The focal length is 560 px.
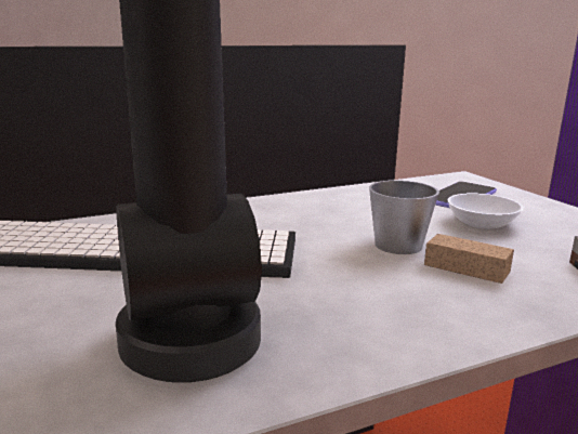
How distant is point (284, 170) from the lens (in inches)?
50.79

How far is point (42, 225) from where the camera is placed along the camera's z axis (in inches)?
30.84

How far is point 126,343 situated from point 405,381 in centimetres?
24.1

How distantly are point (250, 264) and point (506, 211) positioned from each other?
0.556m

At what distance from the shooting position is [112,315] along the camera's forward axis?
0.578m

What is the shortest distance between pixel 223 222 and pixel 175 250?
0.047 meters

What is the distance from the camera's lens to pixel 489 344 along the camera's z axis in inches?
21.16

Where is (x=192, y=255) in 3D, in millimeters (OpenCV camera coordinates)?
(-78, 32, 452)

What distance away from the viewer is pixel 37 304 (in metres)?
0.597

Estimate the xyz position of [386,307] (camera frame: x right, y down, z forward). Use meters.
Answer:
(0.106, 0.098, 0.605)

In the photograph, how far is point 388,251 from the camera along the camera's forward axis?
75.4cm

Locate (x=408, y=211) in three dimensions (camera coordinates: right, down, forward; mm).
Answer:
(152, -7, 718)

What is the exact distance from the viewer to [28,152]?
1.041 m

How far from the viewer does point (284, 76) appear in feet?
4.009

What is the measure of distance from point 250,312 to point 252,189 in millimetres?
768

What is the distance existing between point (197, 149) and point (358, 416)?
252 millimetres

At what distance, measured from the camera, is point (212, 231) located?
46.3cm
